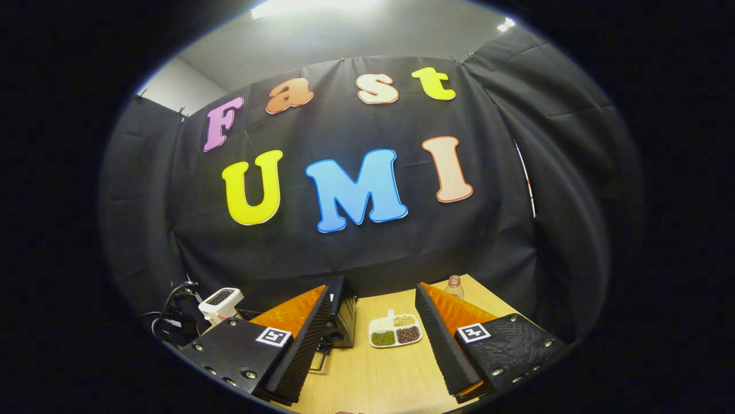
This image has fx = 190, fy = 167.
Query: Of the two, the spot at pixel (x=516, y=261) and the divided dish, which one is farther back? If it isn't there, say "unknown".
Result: The spot at pixel (x=516, y=261) lies farther out.
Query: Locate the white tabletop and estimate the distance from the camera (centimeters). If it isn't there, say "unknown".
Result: unknown
